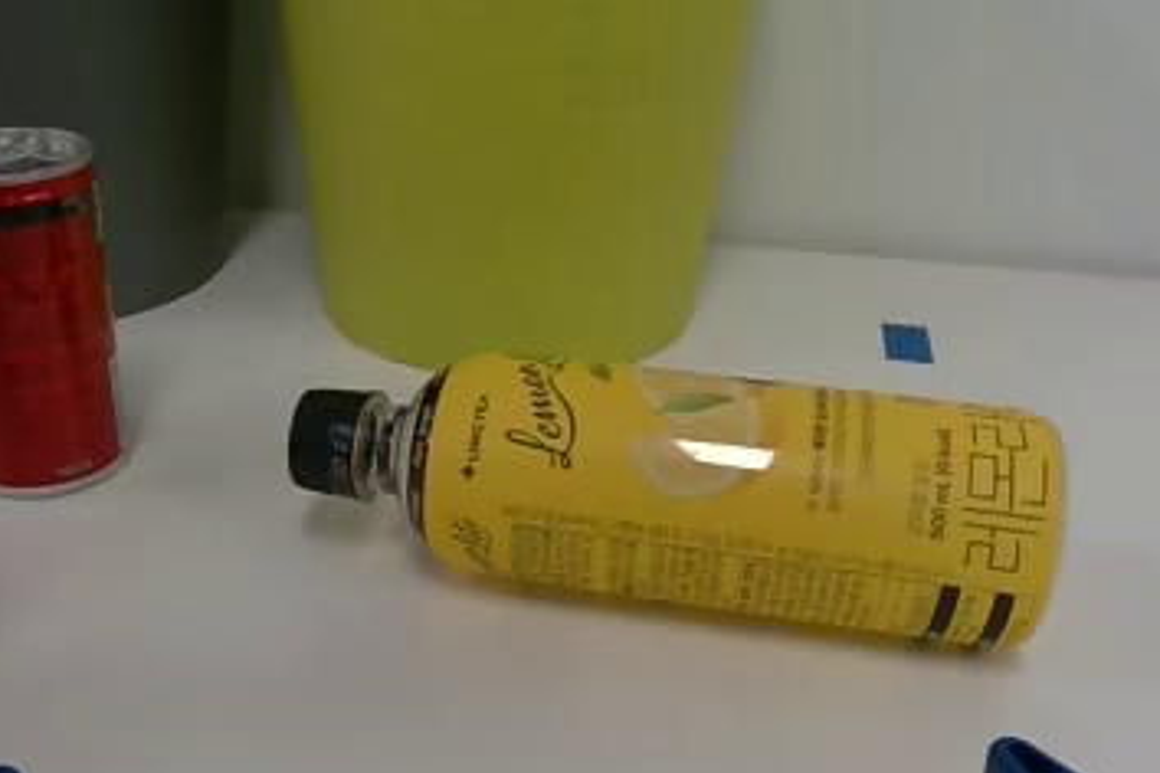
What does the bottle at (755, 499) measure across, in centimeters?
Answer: 6.1 centimeters wide.
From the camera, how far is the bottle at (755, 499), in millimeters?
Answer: Approximately 324 millimeters.
